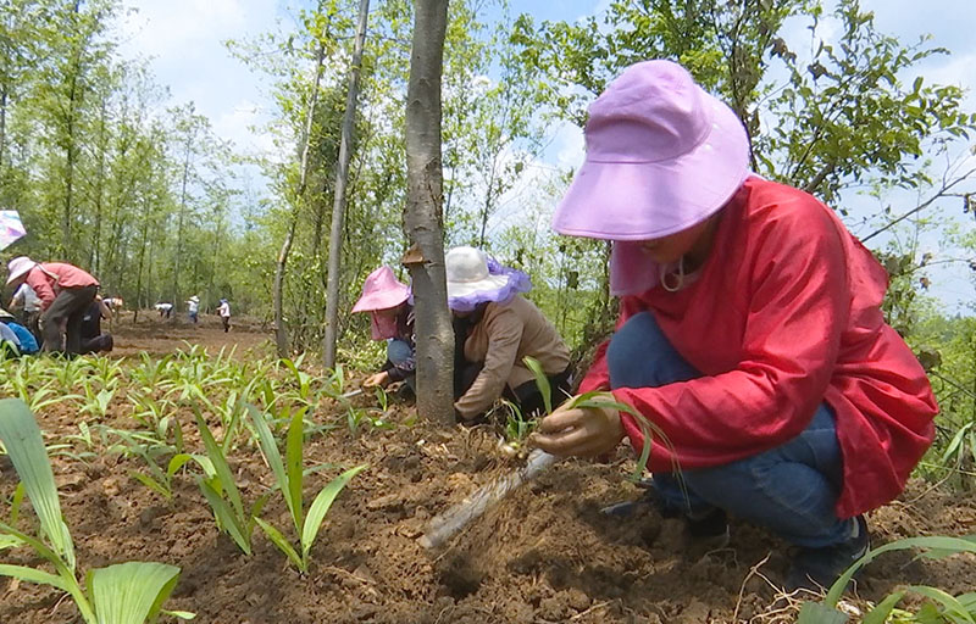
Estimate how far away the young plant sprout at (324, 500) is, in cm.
119.2
